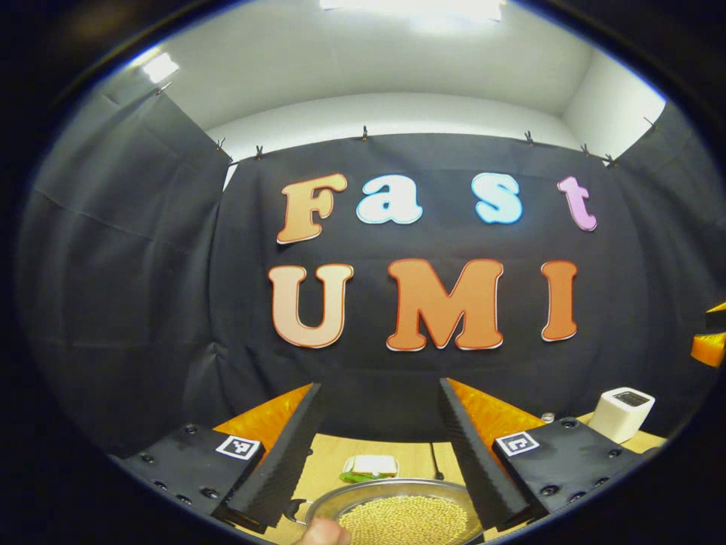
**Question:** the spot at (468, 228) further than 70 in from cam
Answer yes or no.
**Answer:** no

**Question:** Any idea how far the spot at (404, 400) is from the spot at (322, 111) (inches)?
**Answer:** 108.4 in

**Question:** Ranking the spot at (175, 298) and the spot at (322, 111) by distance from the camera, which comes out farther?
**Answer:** the spot at (322, 111)

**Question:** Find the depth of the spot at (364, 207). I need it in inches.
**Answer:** 33.0 in

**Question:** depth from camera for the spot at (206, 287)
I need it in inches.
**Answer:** 31.7 in

